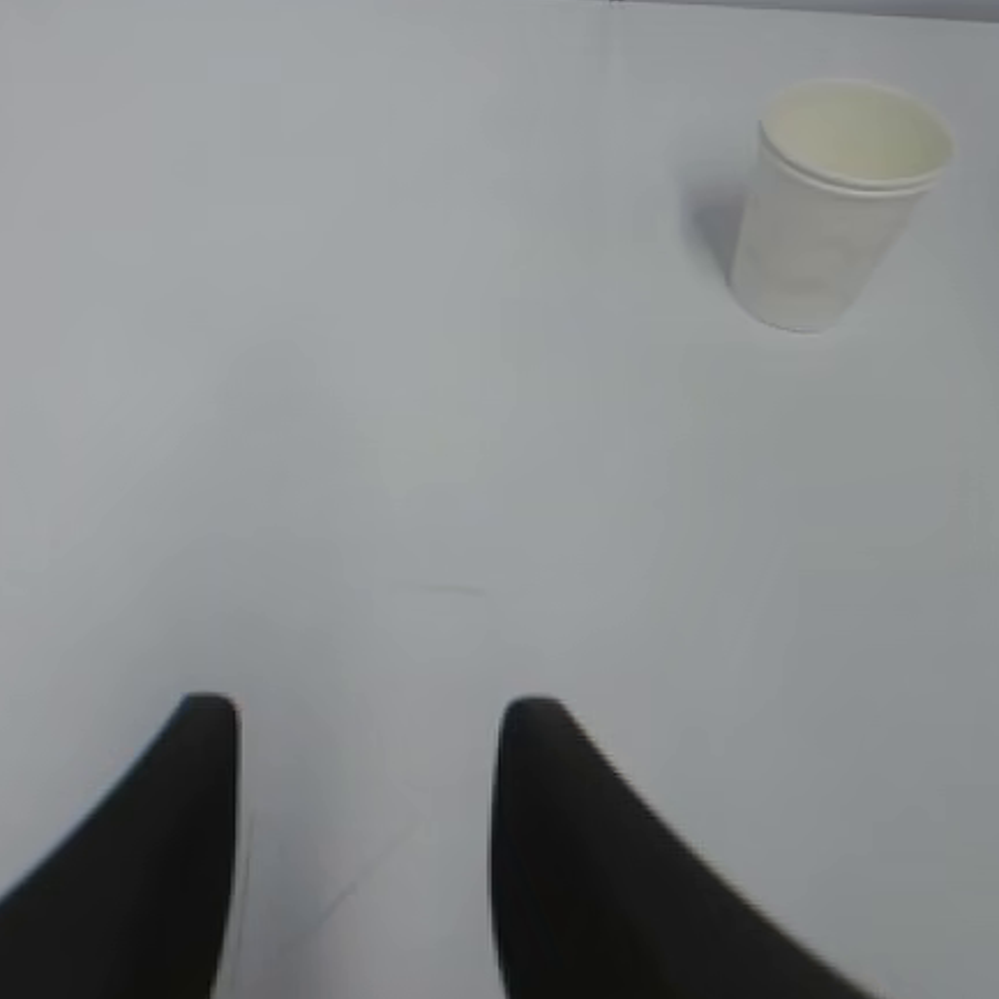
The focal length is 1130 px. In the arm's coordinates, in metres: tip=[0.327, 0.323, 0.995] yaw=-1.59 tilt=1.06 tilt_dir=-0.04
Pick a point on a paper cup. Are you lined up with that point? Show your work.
Paper cup: pixel (854, 153)
Where the gripper would land if lowered vertically: below the picture
Offset right in the picture ≈ 0.207 m
Offset up in the picture ≈ 0.349 m
Picture right, in the arm's axes = (cos(yaw), sin(yaw)) = (cos(-1.59), sin(-1.59)) = (-0.019, -1.000)
Picture up, in the arm's axes = (-sin(yaw), cos(yaw)) = (1.000, -0.019)
Move = offset right · picture right + offset up · picture up = 0.207 · (-0.019, -1.000) + 0.349 · (1.000, -0.019) = (0.345, -0.214) m
New position = tip + move = (0.327, 0.323) + (0.345, -0.214) = (0.672, 0.109) m
Distance to move = √(0.345² + (-0.214)²) = 0.406 m
Lined up (within 0.02 m)? 0.406 ≥ 0.02, so no
